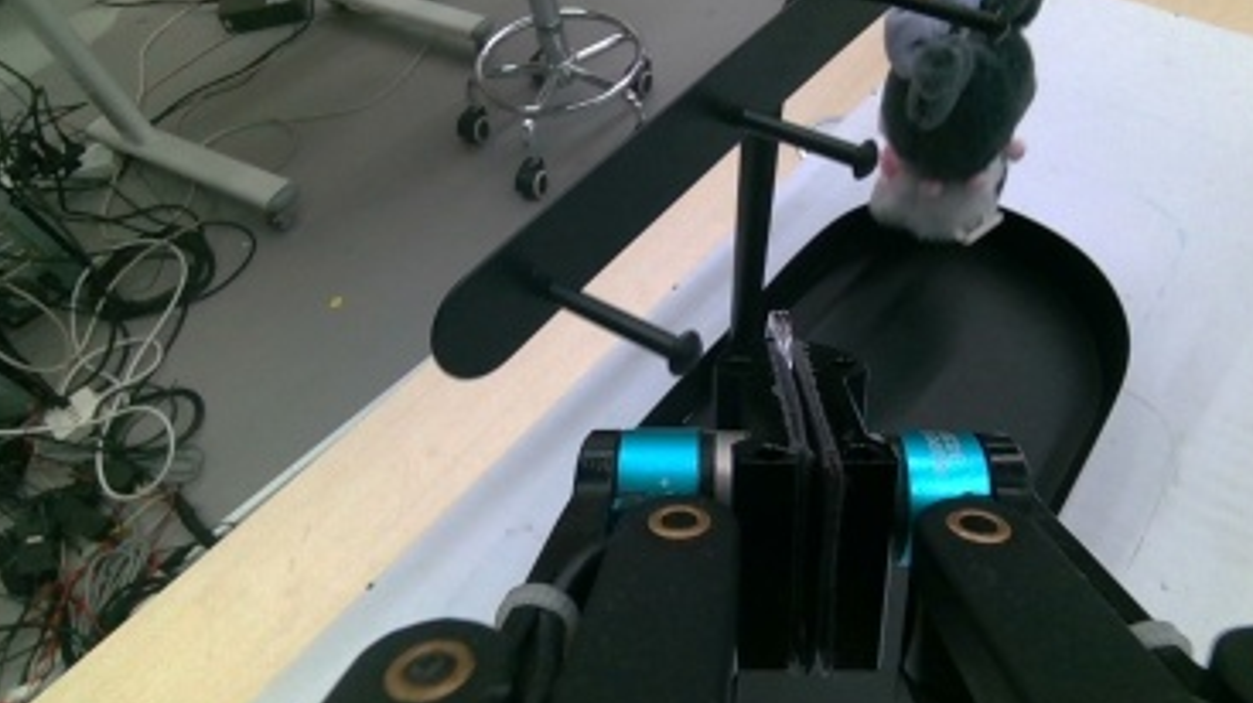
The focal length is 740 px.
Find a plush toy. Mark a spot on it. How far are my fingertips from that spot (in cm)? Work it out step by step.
Where the fingertips would meet: at (774, 417), depth ≈ 11.4 cm
Plush toy: at (957, 90), depth ≈ 26.9 cm
Forward = object depth − fingertip depth = 26.9 − 11.4 = 15.5 cm
Right of the fingertips ≈ 8.0 cm
Down from the fingertips ≈ -10.9 cm
Straight-line distance = √(forward² + right² + down²) = √(15.5² + 8.0² + (-10.9)²) = 20.6 cm
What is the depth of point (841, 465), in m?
0.083
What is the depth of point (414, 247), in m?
1.313
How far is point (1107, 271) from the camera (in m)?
0.382
